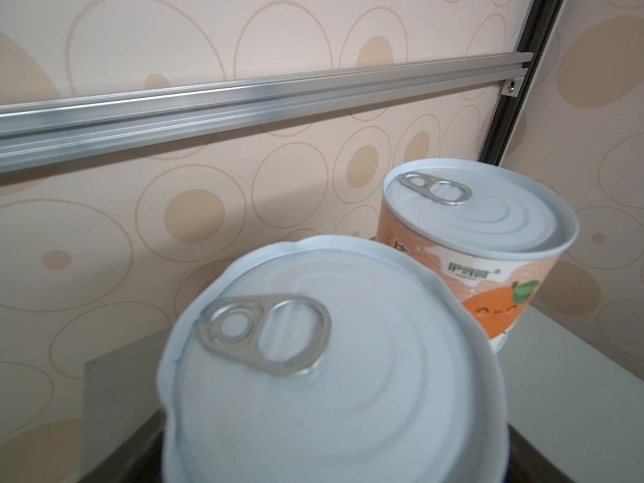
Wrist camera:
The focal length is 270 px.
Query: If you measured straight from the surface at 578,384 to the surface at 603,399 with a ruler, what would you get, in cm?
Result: 0.8 cm.
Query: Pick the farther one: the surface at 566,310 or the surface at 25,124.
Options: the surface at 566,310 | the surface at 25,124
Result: the surface at 566,310
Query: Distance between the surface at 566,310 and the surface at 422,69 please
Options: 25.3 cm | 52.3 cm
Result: 52.3 cm
